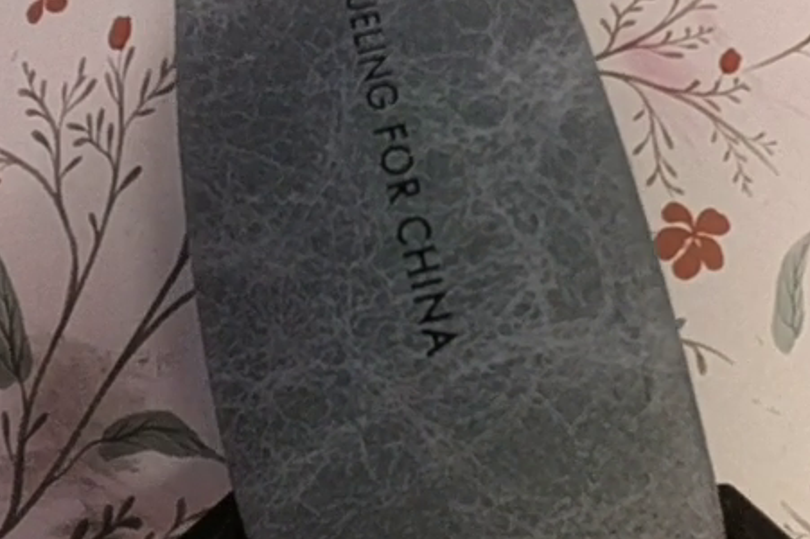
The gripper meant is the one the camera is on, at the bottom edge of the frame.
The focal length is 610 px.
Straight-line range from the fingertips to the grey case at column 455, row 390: 3.5 centimeters.
